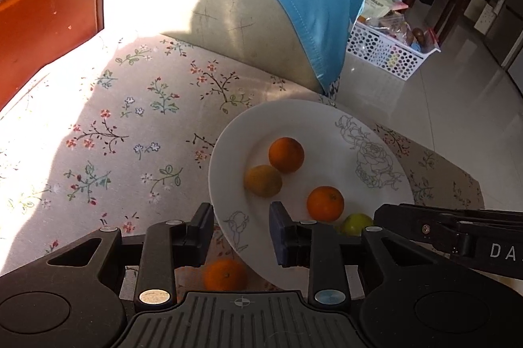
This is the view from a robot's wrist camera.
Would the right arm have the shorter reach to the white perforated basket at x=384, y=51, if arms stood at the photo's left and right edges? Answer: yes
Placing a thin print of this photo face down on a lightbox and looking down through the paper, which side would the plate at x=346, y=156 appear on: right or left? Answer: left
